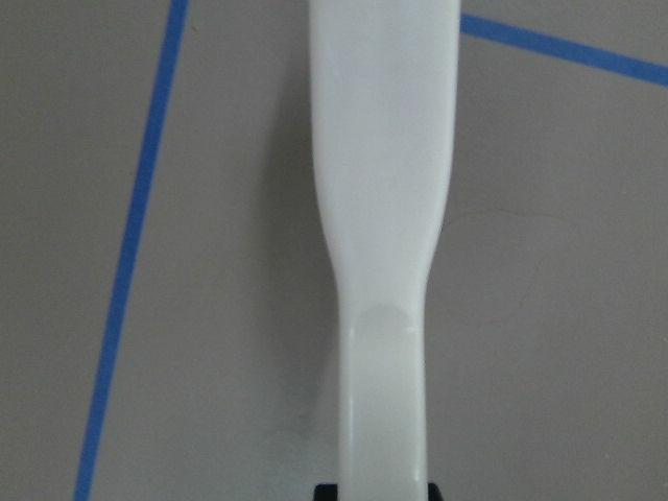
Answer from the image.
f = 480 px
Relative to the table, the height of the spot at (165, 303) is 0.0 cm.
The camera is 28.1 cm above the table.
